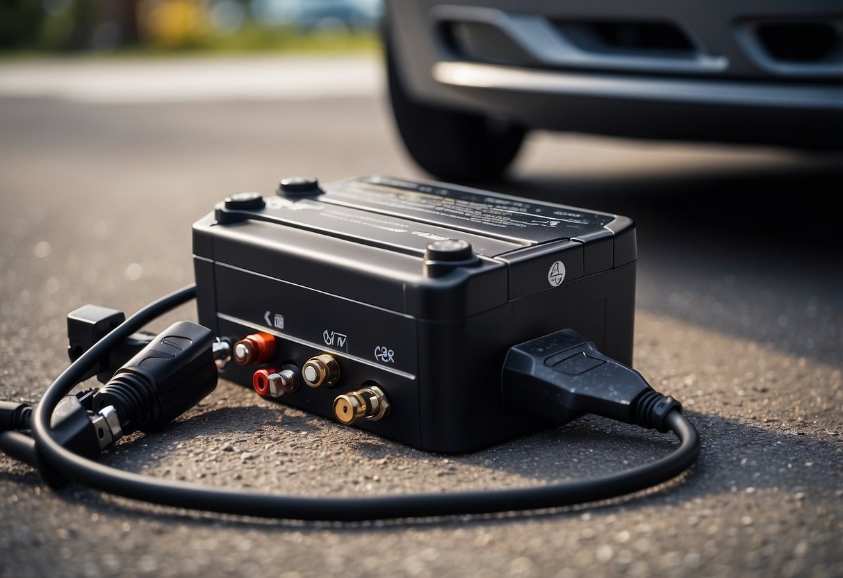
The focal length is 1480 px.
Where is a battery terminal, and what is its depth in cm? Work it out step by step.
Pixel: (361, 405)
Edge pixels: (333, 410), (388, 401)
Size in the image = √((388 − 333)² + (410 − 401)²) = 56 px
True size ≈ 2.4 cm
Depth = focal length × true size / size in the image = 1480 × 2.4 / 56 = 63.4 cm
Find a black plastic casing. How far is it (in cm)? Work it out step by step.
Pixel: (412, 293)
Edge pixels: (197, 280), (632, 307)
Size in the image = √((632 − 197)² + (307 − 280)²) = 436 px
True size ≈ 19.6 cm
Depth = focal length × true size / size in the image = 1480 × 19.6 / 436 = 66.5 cm
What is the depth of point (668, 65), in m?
0.93
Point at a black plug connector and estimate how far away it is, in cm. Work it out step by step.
Pixel: (578, 383)
Edge pixels: (504, 363), (680, 410)
Size in the image = √((680 − 504)² + (410 − 363)²) = 182 px
True size ≈ 7.8 cm
Depth = focal length × true size / size in the image = 1480 × 7.8 / 182 = 63.4 cm
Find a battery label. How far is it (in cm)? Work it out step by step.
Pixel: (466, 209)
Edge pixels: (329, 189), (610, 221)
Size in the image = √((610 − 329)² + (221 − 189)²) = 283 px
True size ≈ 13.9 cm
Depth = focal length × true size / size in the image = 1480 × 13.9 / 283 = 72.7 cm
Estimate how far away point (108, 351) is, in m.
0.69
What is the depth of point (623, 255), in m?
0.69
